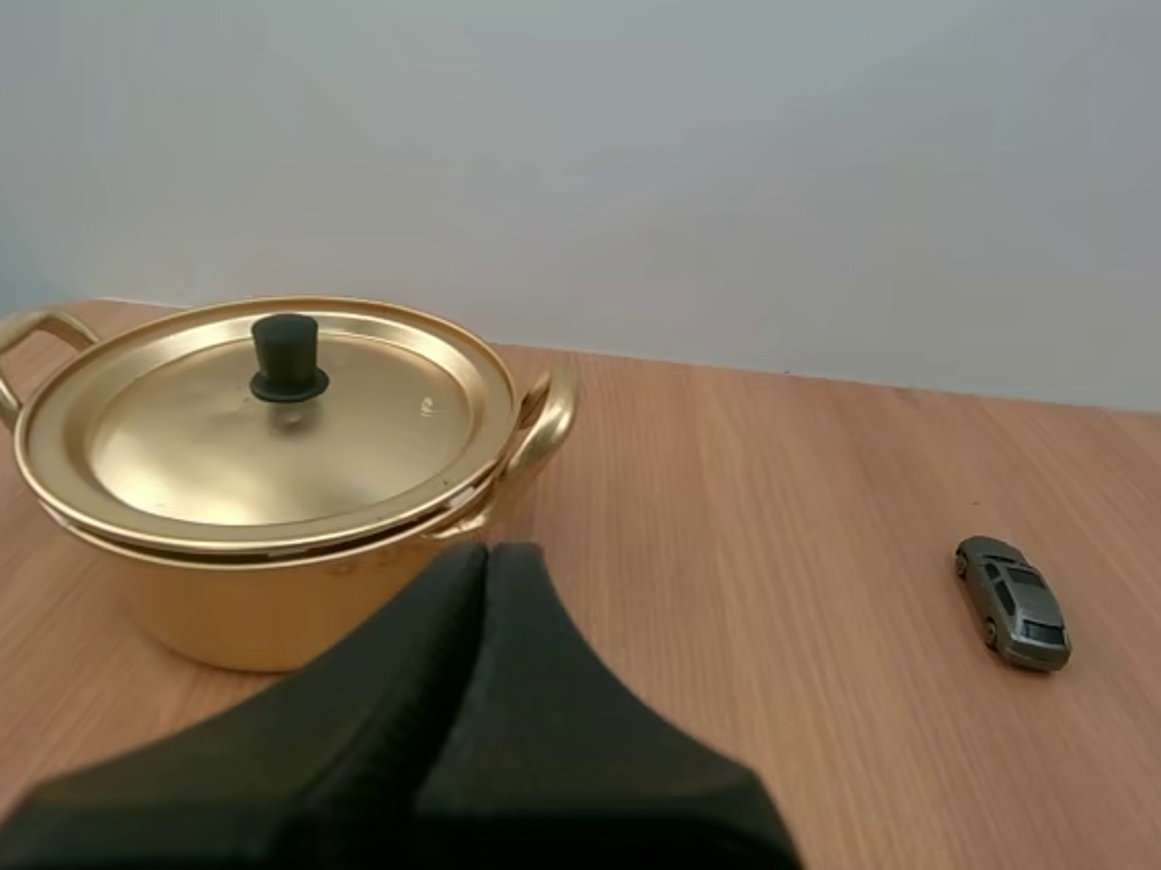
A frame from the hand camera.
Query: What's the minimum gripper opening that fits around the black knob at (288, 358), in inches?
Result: 0.8
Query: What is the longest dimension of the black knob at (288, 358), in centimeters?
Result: 3.0
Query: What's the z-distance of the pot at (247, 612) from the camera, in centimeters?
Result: 24.4
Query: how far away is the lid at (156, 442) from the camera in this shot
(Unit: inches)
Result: 10.3
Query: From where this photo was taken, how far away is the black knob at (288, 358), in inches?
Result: 10.8
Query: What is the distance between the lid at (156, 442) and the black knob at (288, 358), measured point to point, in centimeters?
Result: 5.0
